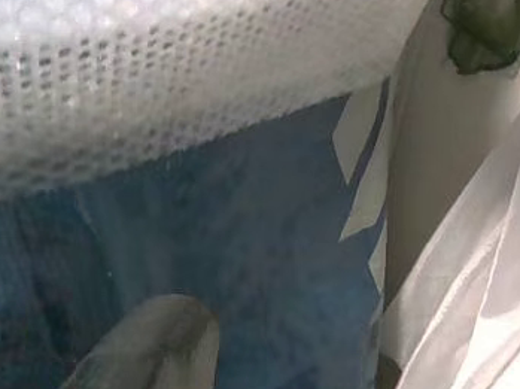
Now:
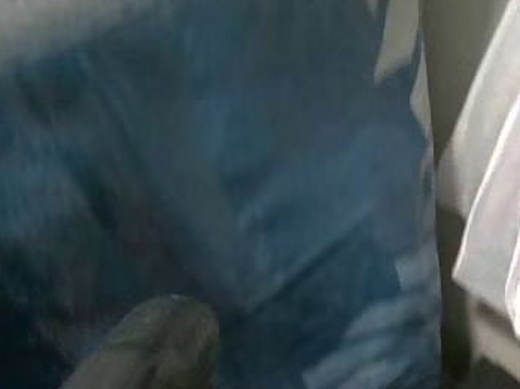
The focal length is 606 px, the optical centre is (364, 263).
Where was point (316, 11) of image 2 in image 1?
[296, 176]
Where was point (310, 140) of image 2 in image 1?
[270, 288]
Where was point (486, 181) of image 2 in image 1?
[425, 339]
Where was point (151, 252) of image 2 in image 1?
hidden
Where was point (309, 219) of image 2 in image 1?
[256, 362]
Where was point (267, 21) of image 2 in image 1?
[251, 181]
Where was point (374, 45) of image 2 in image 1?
[341, 209]
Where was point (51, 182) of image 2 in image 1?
[18, 304]
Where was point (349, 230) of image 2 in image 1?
[293, 375]
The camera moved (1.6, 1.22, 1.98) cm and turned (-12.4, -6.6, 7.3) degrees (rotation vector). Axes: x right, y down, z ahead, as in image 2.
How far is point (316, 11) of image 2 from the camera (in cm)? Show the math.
In image 1: (296, 176)
Lens distortion: small
Corrected for the turn = (296, 176) rotated by (12.4, 6.6, -7.3) degrees = (345, 43)
Disparity in y = 43 - 11 = 32 px
Pixels from centre = 43 - 263 = -220 px
Depth = (focal length · move down - pixels from centre · move ahead) / disparity = (606 · 1.22 - (-220) · 1.98) / 32 = (739.32 - (-435.6)) / 32 = 1174.92 / 32 = 36.7 cm
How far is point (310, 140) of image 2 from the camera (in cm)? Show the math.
In image 1: (270, 288)
Lens distortion: small
Corrected for the turn = (270, 288) rotated by (12.4, 6.6, -7.3) degrees = (335, 164)
Disparity in x = 335 - 310 = 25 px
Pixels from centre = 335 - 364 = -29 px
Depth = (focal length · move right - pixels from centre · move ahead) / disparity = (606 · 1.6 - (-29) · 1.98) / 25 = (969.6 - (-57.42)) / 25 = 1027.02 / 25 = 41.1 cm
